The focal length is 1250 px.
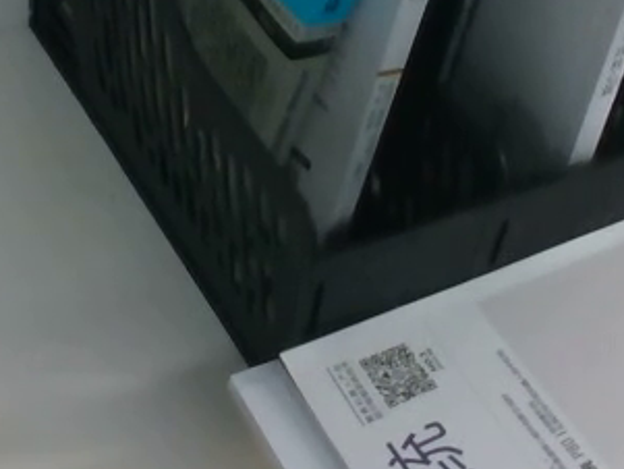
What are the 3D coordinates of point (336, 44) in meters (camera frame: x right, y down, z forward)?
(0.010, -0.073, 0.474)

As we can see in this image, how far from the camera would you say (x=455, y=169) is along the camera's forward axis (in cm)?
52.6

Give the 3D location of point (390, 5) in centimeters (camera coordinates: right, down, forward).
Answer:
(2.9, -8.3, 44.8)

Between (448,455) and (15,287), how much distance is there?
19.9 centimetres

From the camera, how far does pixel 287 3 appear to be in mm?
460

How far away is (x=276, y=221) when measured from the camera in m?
0.448

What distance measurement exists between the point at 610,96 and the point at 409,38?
0.079 metres

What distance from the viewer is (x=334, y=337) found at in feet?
1.532

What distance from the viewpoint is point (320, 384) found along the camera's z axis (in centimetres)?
45.2

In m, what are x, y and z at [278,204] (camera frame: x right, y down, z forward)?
(-0.012, -0.011, 0.443)

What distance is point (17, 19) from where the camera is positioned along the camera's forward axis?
0.641 m

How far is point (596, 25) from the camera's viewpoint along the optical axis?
1.487ft

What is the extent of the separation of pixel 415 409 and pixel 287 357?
4.9cm

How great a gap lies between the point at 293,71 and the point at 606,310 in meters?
0.156

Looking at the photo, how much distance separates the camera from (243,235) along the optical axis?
477 millimetres

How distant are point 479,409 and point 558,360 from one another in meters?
0.043

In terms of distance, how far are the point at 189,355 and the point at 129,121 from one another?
11.5 cm

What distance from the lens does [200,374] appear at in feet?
1.665
